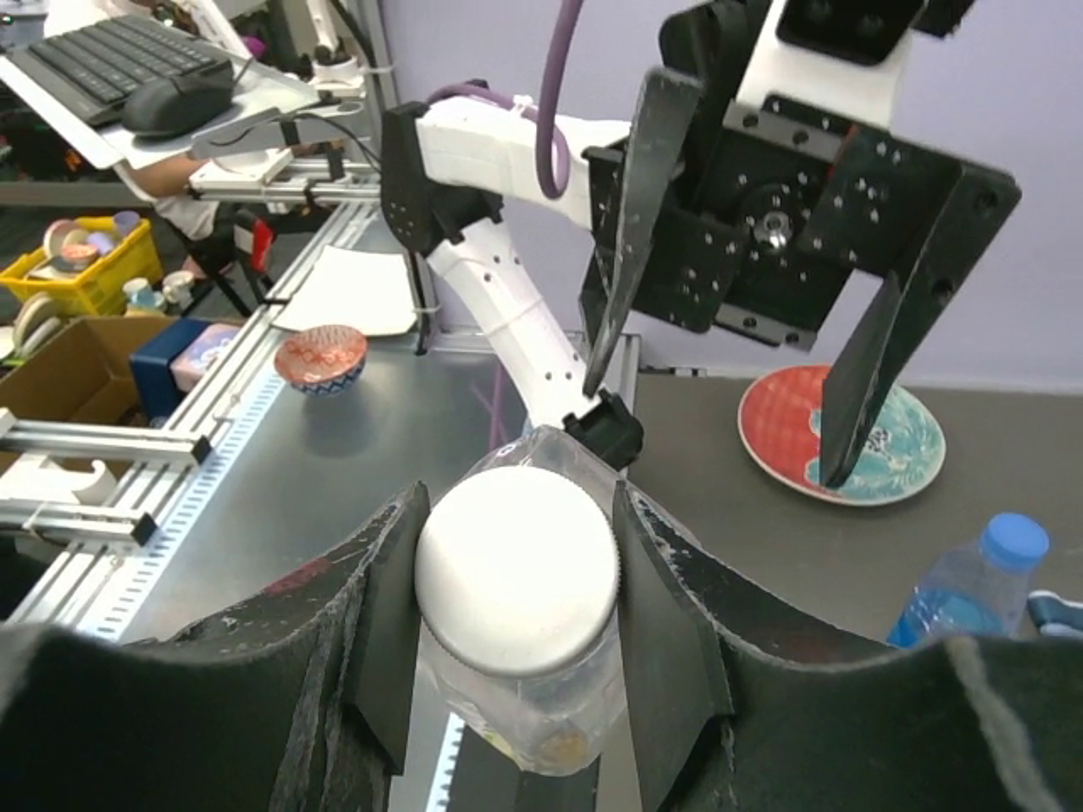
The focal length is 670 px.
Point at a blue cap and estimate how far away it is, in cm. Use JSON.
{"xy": [1012, 540], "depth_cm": 39.7}
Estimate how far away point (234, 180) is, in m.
1.311
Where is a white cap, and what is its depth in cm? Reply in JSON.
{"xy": [516, 570], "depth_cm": 11.9}
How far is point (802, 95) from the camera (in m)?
0.250
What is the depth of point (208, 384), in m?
0.904
